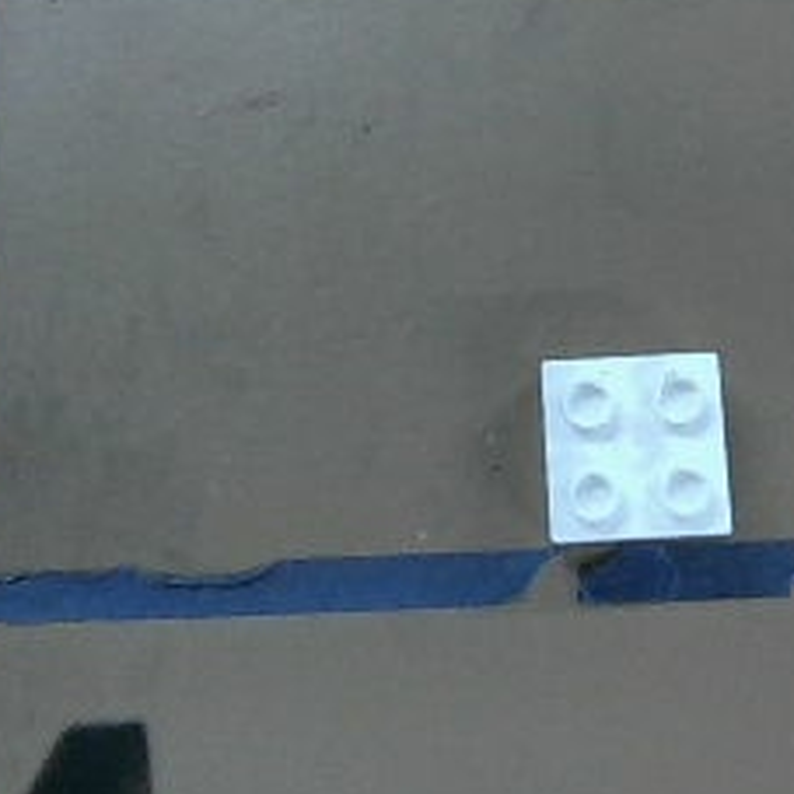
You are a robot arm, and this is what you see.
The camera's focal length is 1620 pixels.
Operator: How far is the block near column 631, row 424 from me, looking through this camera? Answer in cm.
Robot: Depth: 28.2 cm.
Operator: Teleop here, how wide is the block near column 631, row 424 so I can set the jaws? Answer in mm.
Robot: 31 mm, roughly.
